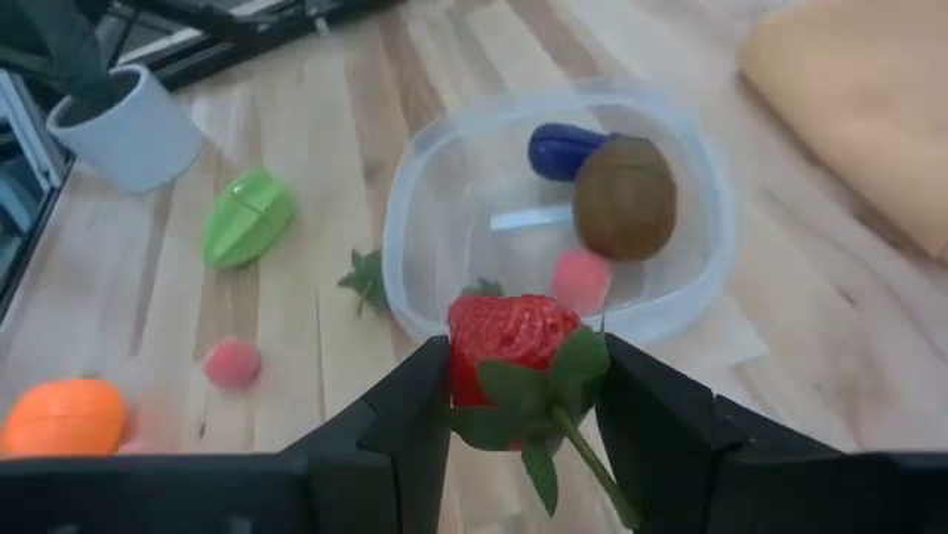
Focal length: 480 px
If this photo were cropped to just its right half, would most of the plant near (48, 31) survive the crop?
Answer:
No.
Which way, left or right, would the plant travel in the picture if someone kicked it straight away from the brown fruit near (624, 198)?
Answer:
Left.
Nudging the brown fruit near (624, 198) sideways with fingers on its left side in the camera's view: toward the gripper or away from the gripper?
Answer:
Away from the gripper.
First claim: the brown fruit near (624, 198) is nearer the camera than the plant. Second claim: the plant is nearer the camera than the brown fruit near (624, 198). Which is true, the first claim or the second claim?
Answer:
The first claim.
Were the photo printed and hung upside down on a wall, which of the plant or the strawberry near (511, 328) would be seen nearer the ceiling?
Answer:
The strawberry.
If a sensor reports each object's distance from the lens in meters, which reading would be higher, the brown fruit near (624, 198) or the plant?
Answer:
The plant.
